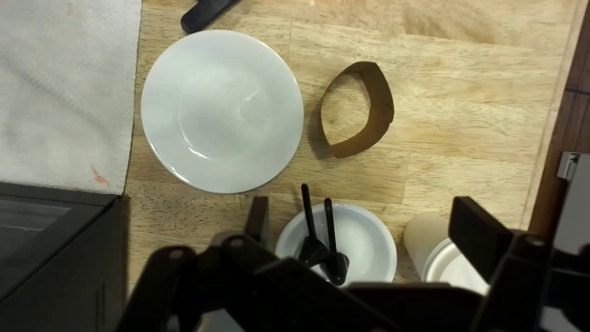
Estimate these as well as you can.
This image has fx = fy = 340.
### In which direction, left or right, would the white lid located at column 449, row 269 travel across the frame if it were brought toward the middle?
Left

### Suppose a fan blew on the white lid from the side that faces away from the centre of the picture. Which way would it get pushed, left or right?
Left

